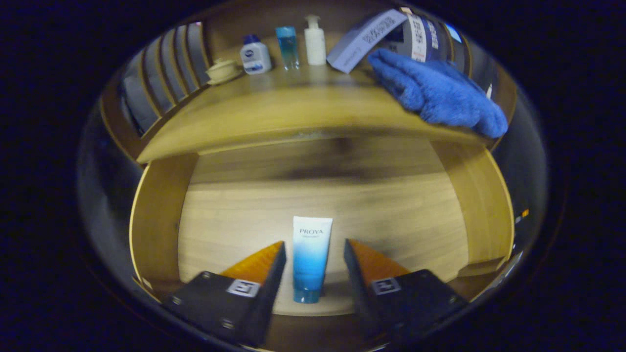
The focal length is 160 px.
can see the tube: yep
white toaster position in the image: no white toaster in this image
